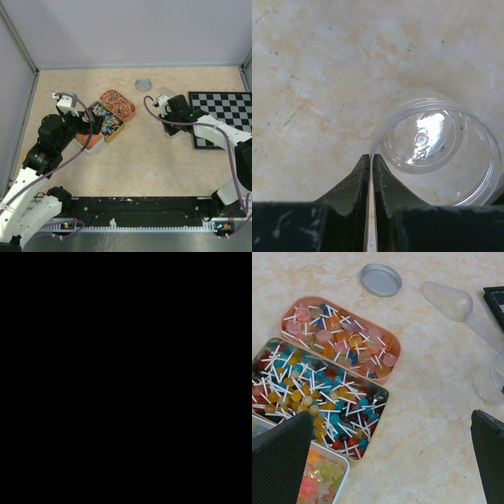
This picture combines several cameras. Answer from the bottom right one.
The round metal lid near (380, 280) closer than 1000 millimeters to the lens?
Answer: yep
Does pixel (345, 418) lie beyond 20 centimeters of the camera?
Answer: yep
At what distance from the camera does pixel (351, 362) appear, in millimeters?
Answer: approximately 432 millimeters
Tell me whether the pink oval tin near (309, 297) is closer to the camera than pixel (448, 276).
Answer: yep
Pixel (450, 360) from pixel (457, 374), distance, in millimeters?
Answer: approximately 29 millimeters
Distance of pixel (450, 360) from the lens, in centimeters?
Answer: approximately 51.1 centimeters
